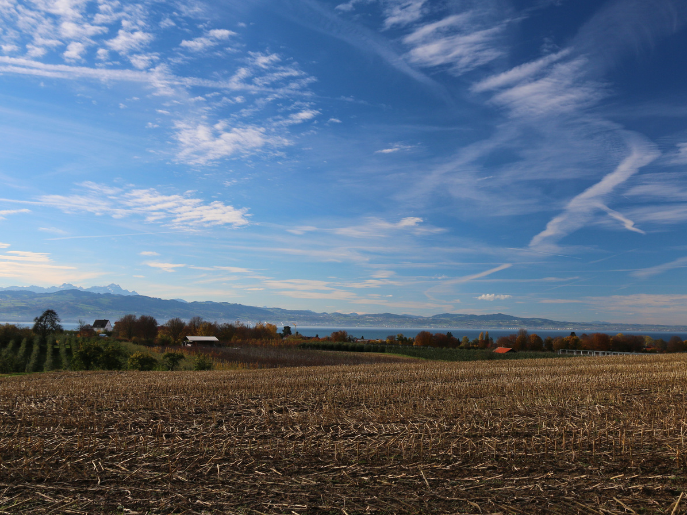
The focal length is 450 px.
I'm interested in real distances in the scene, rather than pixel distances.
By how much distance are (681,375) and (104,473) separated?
27.0 meters

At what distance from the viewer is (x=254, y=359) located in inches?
2087

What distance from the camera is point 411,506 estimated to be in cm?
664

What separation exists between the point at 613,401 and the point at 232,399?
1385 centimetres

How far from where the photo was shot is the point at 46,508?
7233 mm

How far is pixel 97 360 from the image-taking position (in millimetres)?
44823

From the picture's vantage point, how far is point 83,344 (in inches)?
1854

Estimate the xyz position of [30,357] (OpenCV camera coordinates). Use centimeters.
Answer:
(-3465, 1143, 5230)

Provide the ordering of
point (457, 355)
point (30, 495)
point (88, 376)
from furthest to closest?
point (457, 355), point (88, 376), point (30, 495)

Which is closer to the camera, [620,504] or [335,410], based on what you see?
[620,504]

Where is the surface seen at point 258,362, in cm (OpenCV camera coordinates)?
(-895, 1157, 4881)

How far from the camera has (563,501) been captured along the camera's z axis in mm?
6574

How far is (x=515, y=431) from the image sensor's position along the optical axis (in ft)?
34.6

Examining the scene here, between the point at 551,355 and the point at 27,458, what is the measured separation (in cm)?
6532

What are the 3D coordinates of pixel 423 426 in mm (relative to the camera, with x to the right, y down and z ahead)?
(2080, 4408, 11321)

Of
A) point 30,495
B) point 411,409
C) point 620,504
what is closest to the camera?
point 620,504

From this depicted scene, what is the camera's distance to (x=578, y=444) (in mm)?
9166

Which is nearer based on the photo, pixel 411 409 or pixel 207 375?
pixel 411 409

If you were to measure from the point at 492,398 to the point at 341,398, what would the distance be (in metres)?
5.72

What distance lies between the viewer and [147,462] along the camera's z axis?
932 centimetres

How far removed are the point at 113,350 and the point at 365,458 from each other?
43768 millimetres

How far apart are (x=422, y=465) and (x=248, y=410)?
8.13 metres

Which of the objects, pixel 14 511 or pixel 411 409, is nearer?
pixel 14 511
